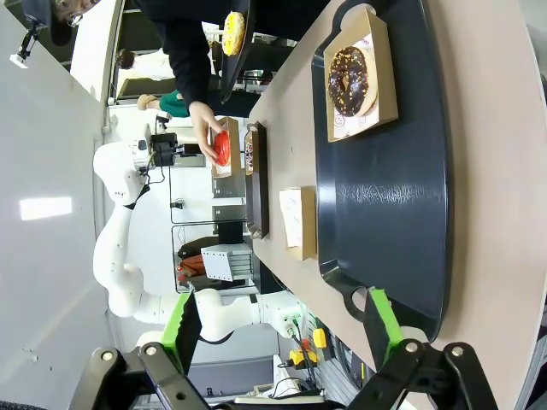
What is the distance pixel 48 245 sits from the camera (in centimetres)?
240.8

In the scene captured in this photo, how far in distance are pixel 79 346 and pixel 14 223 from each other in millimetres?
1621

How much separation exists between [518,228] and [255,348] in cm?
496.1

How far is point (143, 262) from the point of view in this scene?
420.8cm

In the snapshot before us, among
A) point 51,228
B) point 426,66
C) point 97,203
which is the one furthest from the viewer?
point 97,203

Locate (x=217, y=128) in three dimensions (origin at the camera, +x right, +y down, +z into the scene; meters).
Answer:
(-0.138, -0.200, 0.720)

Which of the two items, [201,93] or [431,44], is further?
[201,93]

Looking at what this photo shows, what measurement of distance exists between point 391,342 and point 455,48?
264 millimetres

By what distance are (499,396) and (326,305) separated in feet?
1.263

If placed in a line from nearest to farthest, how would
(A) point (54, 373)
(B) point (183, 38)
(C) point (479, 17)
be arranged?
(C) point (479, 17), (B) point (183, 38), (A) point (54, 373)

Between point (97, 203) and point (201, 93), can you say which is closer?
point (201, 93)

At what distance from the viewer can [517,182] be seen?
0.182 m

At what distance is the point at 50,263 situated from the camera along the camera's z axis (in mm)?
2420

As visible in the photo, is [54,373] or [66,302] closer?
[54,373]

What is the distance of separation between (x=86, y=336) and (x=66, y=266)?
906 mm

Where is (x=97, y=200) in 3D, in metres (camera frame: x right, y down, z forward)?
(-2.458, -0.157, 3.803)

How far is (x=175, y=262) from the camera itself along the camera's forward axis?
4.348 metres

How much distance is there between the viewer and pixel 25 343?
172.2 centimetres

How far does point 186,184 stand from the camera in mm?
4303

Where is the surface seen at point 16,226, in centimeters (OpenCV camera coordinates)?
(-208.6, 12.3, 188.3)

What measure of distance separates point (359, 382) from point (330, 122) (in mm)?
640

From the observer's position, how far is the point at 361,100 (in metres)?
0.342

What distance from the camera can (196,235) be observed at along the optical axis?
4406mm
